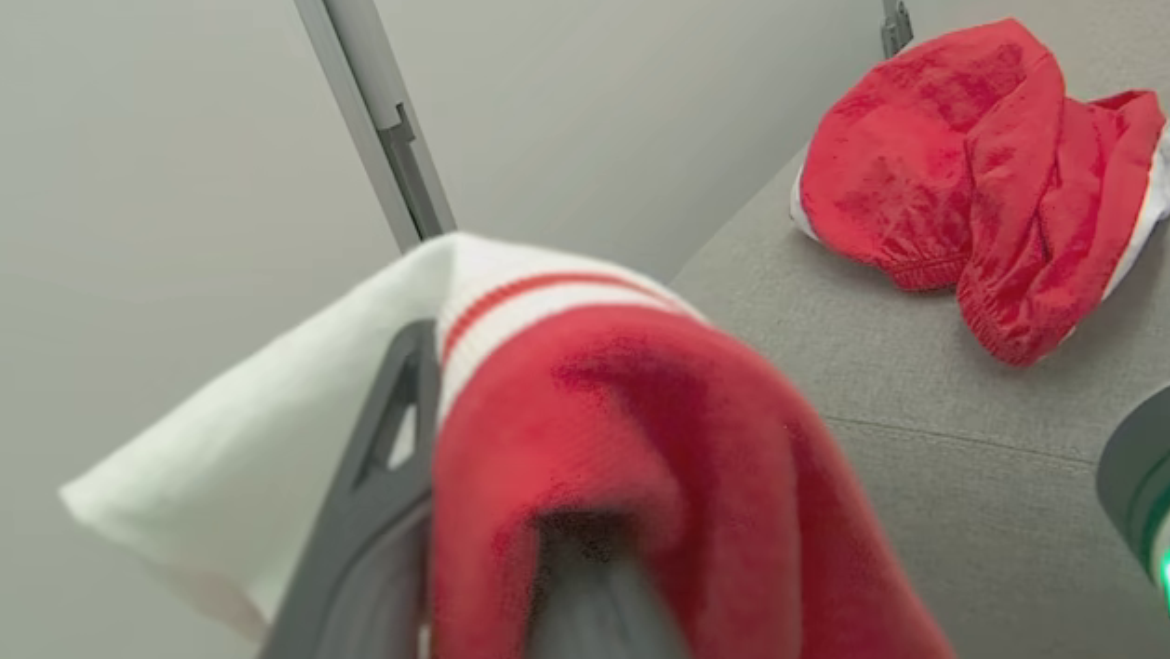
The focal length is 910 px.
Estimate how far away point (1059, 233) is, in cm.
41.2
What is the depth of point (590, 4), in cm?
95.2
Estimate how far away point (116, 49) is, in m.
0.593
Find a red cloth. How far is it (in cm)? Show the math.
Pixel: (975, 177)
Opposite edges: (910, 289), (1055, 66)
Apparent size = √((1055 − 910)² + (289 − 66)²) = 266 px
Real size ≈ 13.7 cm
Distance from the camera = focal length × real size ÷ apparent size = 910 × 13.7 ÷ 266 = 46.9 cm
